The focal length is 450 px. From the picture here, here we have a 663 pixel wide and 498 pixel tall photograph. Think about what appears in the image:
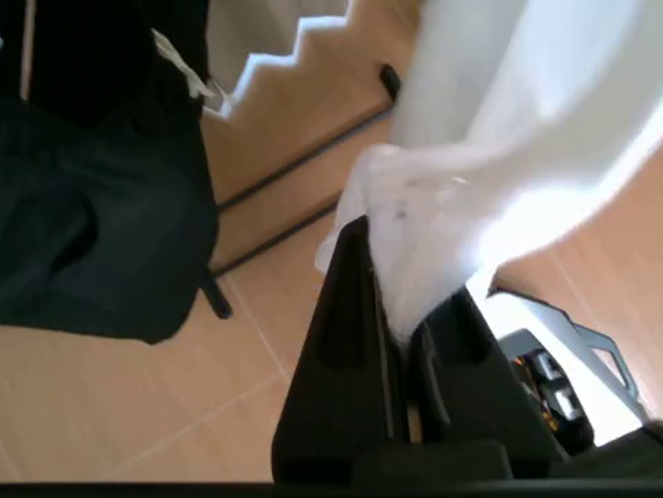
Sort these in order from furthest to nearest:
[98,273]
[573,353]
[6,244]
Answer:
[573,353] → [98,273] → [6,244]

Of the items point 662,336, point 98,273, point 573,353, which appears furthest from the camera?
point 662,336

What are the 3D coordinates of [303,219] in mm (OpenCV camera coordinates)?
(-80, -88, 1306)

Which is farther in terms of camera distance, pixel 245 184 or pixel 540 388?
pixel 245 184

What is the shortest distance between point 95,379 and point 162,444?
0.275 metres

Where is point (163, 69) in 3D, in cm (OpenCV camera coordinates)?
(-15.9, -17.0, 43.3)

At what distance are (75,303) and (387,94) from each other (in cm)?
106.3

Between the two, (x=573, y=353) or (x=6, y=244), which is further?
(x=573, y=353)

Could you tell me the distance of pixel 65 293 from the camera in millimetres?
446

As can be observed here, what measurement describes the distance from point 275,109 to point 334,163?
0.786ft

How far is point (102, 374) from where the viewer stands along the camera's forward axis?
135.3cm

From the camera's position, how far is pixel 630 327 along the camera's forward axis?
121.7cm

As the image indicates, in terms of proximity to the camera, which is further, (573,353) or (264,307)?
(264,307)

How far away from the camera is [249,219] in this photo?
1325mm

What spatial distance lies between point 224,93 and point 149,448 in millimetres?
1046

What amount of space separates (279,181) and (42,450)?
3.474 ft

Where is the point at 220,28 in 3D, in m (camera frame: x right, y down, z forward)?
(-0.269, -0.537, 1.105)

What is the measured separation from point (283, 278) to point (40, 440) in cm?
87.0

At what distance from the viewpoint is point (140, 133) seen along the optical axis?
418 mm

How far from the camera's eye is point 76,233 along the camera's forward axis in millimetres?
398

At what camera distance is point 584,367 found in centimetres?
99.6

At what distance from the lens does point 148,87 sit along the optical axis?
39.0 cm

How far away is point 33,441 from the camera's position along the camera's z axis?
1.363 m
